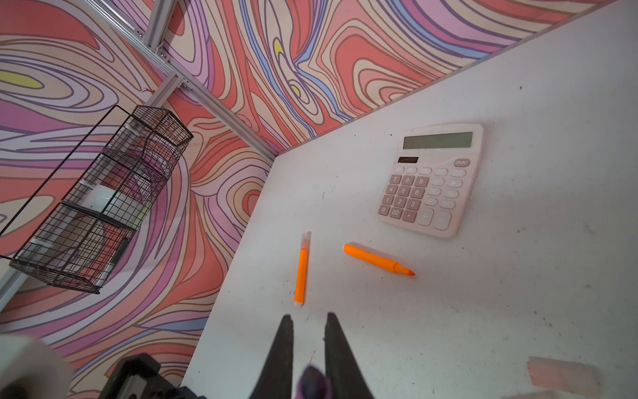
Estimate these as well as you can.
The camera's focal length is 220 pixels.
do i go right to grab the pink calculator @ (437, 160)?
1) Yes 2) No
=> 1) Yes
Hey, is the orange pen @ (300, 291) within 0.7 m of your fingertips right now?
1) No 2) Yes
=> 2) Yes
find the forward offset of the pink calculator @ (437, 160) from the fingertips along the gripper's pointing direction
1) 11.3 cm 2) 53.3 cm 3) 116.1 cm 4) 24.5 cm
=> 4) 24.5 cm
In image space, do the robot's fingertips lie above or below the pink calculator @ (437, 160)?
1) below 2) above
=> 1) below
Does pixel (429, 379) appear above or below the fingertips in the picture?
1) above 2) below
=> 2) below
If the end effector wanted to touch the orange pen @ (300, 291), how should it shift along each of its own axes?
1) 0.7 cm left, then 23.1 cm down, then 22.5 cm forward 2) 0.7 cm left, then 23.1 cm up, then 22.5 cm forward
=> 1) 0.7 cm left, then 23.1 cm down, then 22.5 cm forward
